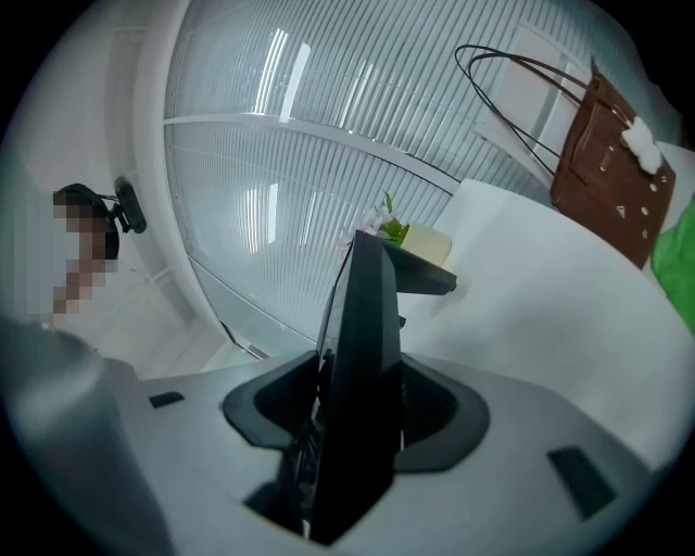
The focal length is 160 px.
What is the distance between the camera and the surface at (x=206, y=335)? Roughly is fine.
2.25m

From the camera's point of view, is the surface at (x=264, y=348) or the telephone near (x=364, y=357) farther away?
the surface at (x=264, y=348)

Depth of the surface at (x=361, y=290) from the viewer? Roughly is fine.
0.11m

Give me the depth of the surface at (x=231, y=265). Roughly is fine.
0.86m

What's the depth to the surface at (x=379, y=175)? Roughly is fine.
0.40m

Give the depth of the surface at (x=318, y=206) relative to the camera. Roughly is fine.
0.50m

